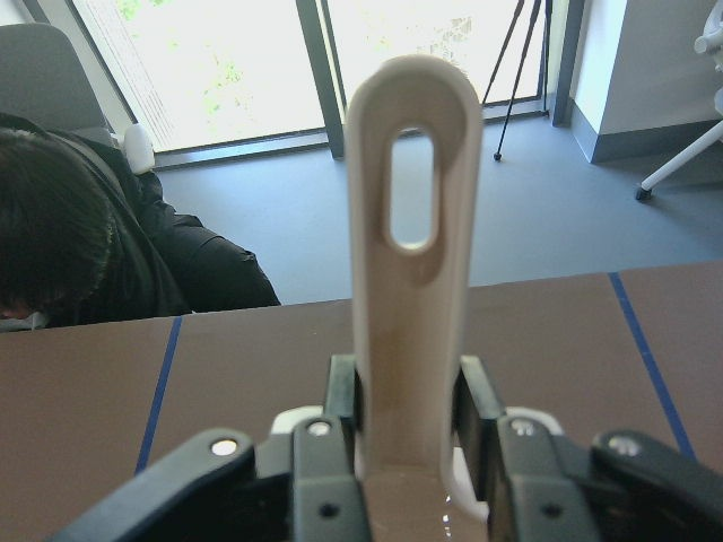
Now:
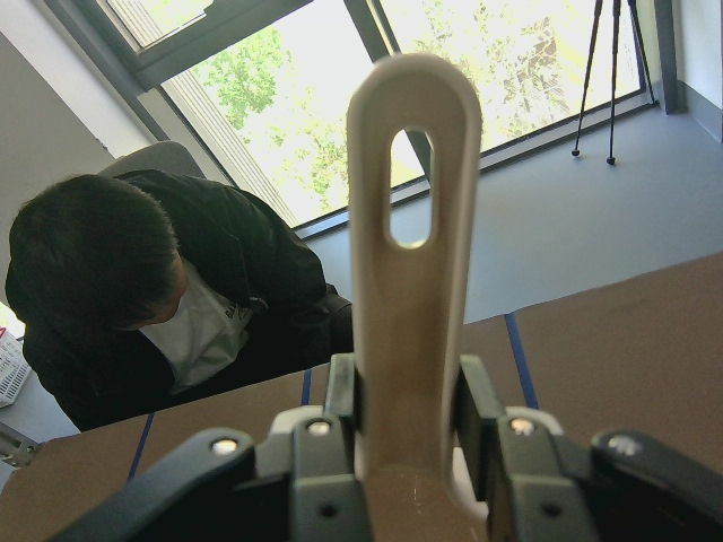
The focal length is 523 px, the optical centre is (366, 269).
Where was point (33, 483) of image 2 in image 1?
out of view
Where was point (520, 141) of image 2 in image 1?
hidden
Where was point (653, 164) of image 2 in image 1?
[531, 168]
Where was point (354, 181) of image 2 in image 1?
moved
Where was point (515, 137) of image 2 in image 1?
hidden
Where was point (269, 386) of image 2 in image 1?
[132, 327]
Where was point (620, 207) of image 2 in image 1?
[495, 201]
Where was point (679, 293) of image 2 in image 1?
[539, 308]
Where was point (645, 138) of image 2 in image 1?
[530, 142]
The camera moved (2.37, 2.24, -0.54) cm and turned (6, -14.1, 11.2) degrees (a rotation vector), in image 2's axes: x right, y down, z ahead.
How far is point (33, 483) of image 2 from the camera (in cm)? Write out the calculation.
Same point in image 1: out of view, so can't triangulate
Depth ≈ 69.7 cm
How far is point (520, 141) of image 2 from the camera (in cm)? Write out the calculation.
Same point in image 1: hidden, so can't triangulate
Depth ≈ 225.0 cm
